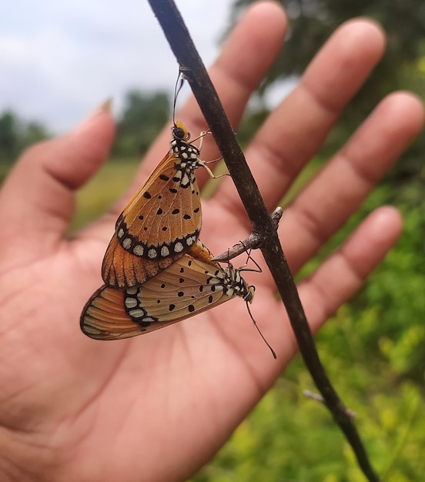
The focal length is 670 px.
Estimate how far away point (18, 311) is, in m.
0.269
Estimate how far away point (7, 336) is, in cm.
26.7
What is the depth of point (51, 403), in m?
0.269
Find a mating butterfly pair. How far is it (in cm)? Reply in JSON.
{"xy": [160, 255], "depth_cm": 17.7}
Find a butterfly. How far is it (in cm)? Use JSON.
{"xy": [163, 297], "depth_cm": 18.8}
